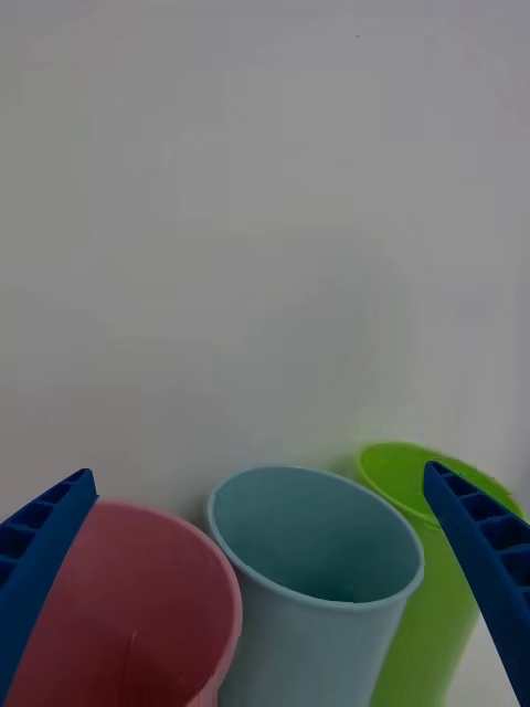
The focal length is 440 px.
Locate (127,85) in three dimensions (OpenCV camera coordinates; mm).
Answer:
(-81, -160, 255)

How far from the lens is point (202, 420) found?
355mm

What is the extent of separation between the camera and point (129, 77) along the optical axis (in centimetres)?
25.4

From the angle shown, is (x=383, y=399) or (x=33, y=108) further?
(x=383, y=399)

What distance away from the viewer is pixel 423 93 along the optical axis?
15.43 inches

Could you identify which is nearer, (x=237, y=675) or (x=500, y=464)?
(x=237, y=675)

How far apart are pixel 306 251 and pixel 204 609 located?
274 mm

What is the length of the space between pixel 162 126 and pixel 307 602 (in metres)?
0.305

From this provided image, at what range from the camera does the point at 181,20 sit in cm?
26.2

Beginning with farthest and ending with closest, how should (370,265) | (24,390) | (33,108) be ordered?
1. (370,265)
2. (24,390)
3. (33,108)

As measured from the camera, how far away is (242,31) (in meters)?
0.285

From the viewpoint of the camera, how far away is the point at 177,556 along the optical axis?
290 millimetres

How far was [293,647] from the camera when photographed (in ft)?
0.870

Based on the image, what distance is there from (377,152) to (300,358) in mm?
194

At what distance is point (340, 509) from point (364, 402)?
0.416ft

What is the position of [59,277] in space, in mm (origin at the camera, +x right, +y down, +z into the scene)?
(-124, -47, 262)

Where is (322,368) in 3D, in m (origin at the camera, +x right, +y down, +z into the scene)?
(0.057, 0.012, 0.418)

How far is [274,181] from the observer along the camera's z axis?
0.329m

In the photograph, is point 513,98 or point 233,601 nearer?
point 233,601

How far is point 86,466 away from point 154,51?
27.4cm

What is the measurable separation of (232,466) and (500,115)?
463mm

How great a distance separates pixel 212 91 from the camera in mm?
285

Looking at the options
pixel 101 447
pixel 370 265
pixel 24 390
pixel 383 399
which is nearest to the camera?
pixel 24 390
